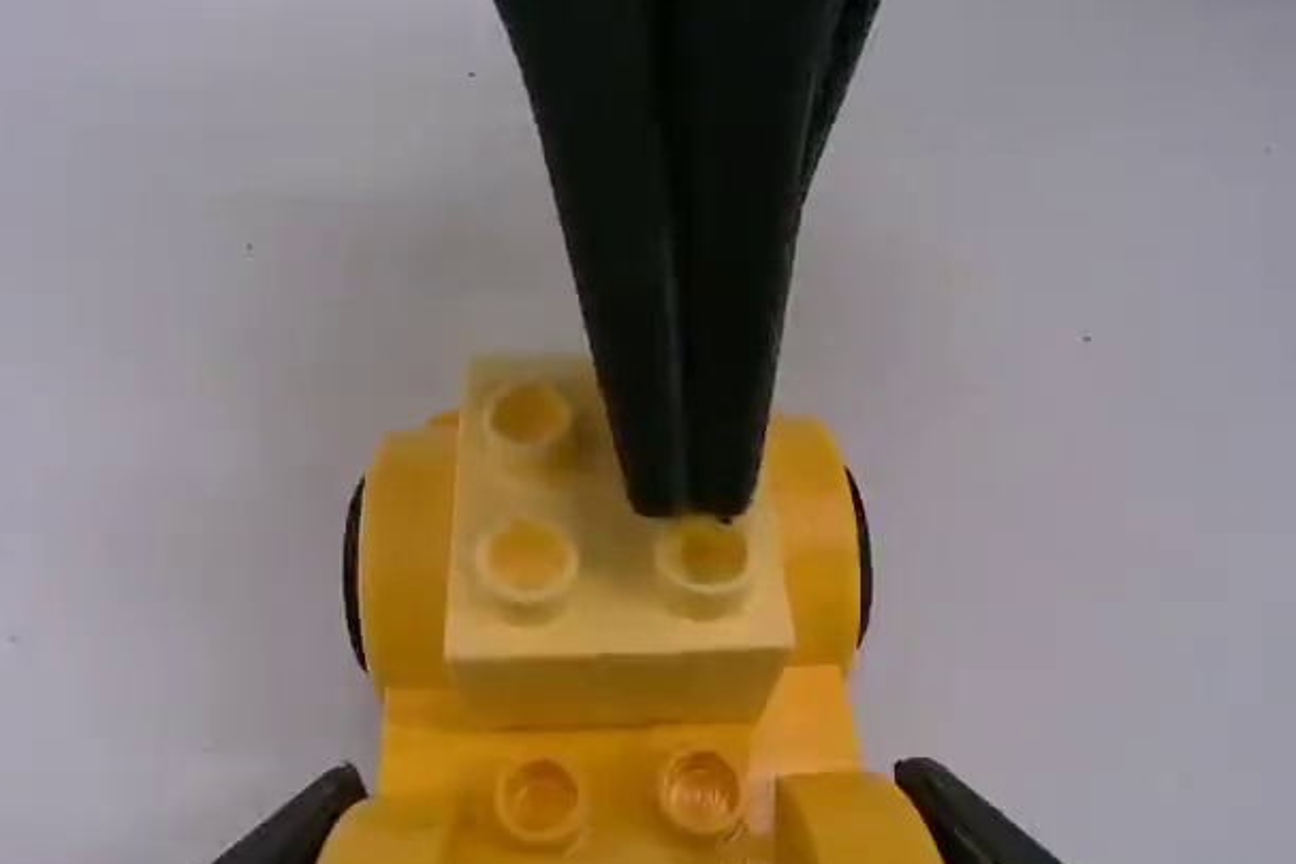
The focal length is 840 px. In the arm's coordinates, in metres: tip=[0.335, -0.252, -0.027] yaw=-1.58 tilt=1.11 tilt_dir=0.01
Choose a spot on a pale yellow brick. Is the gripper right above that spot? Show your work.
Pale yellow brick: at (626, 679)
Going straight down, the gripper lands at: (635, 809)
Error right in the picture ≈ 0.000 m
Error up in the picture ≈ 0.006 m
Picture right, in the arm's axes = (cos(yaw), sin(yaw)) = (cos(-1.58), sin(-1.58)) = (-0.009, -1.000)
Picture up, in the arm's axes = (-sin(yaw), cos(yaw)) = (1.000, -0.009)
Move = error right * picture right + error up * picture up = 0.000 * (-0.009, -1.000) + 0.006 * (1.000, -0.009) = (0.006, 0.000) m
Target = tip + move = (0.335, -0.252) + (0.006, 0.000) = (0.341, -0.252) m
Length of the move = sqrt(0.006^2 + 0.000^2) = 0.006 m
Lined up (within 0.02 m)? 0.006 < 0.02, so yes
